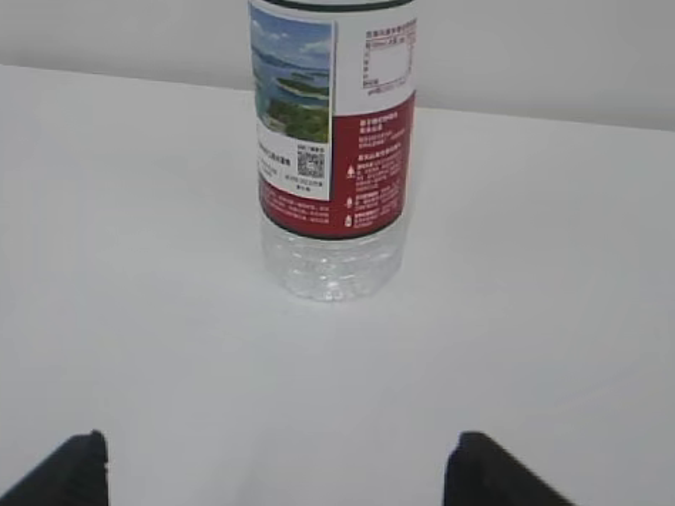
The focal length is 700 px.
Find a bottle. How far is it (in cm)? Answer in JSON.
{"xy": [333, 57], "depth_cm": 23.4}
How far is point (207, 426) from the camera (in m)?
0.25
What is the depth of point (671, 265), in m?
0.31
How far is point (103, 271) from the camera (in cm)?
32.5
